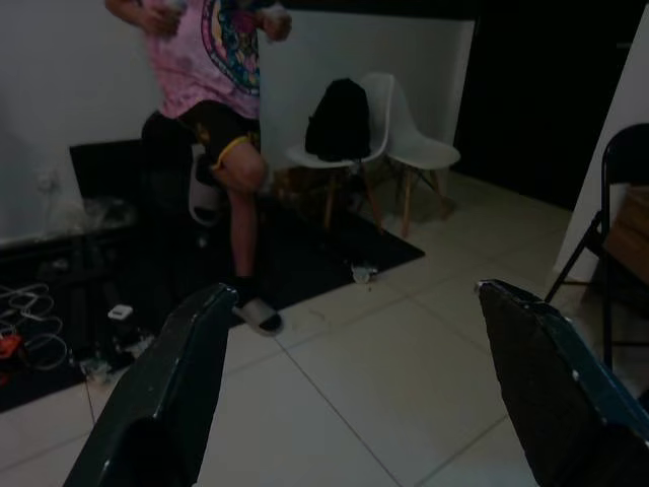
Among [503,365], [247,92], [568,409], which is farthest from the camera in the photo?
[247,92]

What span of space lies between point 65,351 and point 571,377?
150.3cm

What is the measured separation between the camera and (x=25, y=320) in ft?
4.564

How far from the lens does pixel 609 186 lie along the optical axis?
1.245 m

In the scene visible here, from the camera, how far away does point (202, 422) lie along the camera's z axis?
82 millimetres

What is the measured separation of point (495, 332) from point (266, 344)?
1.290 meters

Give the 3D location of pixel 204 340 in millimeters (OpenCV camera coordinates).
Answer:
(-25, 20, 83)

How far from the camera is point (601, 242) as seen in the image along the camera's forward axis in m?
1.219

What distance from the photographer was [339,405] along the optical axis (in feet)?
3.707

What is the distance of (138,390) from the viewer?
68 millimetres

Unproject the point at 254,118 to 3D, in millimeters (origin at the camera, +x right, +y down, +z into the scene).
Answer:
(-240, -392, 1334)

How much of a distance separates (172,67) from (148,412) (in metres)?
1.282

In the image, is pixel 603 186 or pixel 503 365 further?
pixel 603 186

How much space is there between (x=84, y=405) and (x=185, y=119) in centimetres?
82.3

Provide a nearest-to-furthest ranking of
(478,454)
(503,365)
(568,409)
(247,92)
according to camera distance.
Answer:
(568,409)
(503,365)
(478,454)
(247,92)

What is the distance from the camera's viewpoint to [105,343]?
1.225m

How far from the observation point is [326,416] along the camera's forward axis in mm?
1099

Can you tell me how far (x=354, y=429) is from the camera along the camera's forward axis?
1067 mm

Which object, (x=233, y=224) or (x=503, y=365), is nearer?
(x=503, y=365)

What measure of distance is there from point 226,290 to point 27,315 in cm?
166.4

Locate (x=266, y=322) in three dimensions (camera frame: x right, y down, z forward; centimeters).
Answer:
(-20.9, 27.1, 138.4)

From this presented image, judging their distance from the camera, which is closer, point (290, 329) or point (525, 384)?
point (525, 384)

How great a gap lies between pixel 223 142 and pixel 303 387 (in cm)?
71.9
